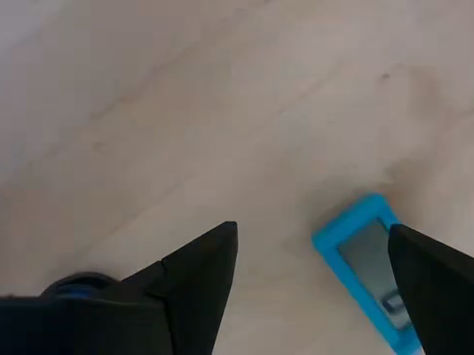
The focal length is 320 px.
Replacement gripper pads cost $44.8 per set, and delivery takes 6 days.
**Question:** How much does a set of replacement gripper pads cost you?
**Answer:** $44.8 per set

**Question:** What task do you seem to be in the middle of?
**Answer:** Possibly reaching for a blue-edged object

**Question:** The spot at (368,268) - right of the hand or not? Write 1 for yes and 0 for no.
**Answer:** 1

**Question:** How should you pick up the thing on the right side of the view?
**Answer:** Line up the jaws with its narrow sides and close them gently.

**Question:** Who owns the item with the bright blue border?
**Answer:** I can't tell who owns it from the photo.

**Question:** I'm teleoperating. How do I nudge the gripper in its own frame to get to the spot at (76,287)?
**Answer:** 9.9 centimetres left, 3.5 centimetres down and 1.6 centimetres forward.

